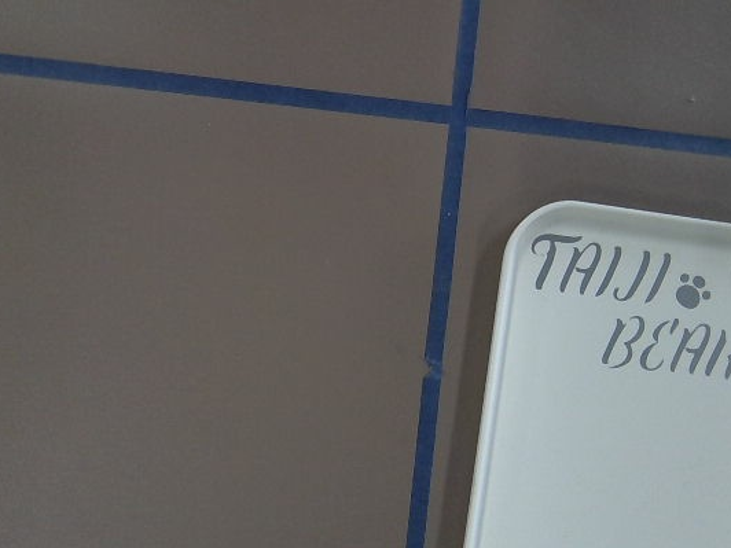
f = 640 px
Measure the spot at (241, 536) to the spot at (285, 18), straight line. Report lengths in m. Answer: 0.275 m or so.
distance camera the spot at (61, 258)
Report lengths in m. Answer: Somewhere near 0.325 m.
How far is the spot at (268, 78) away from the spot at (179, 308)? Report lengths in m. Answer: I'd say 0.129 m.
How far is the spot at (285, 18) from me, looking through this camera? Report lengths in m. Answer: Its depth is about 0.334 m.
